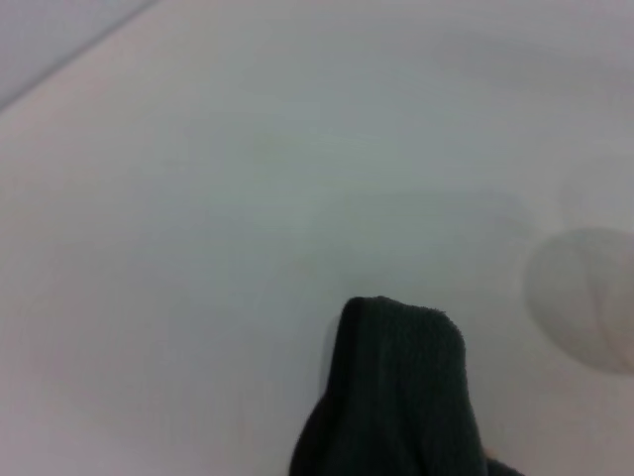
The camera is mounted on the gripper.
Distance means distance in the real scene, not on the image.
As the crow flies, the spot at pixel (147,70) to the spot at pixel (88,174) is 8.2cm.
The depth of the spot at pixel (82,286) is 25.2cm.
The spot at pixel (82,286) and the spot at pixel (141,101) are 11.9cm apart.
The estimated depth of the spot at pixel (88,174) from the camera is 29.2cm.
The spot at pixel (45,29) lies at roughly 32.9cm from the camera.
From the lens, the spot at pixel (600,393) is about 22.5cm away.
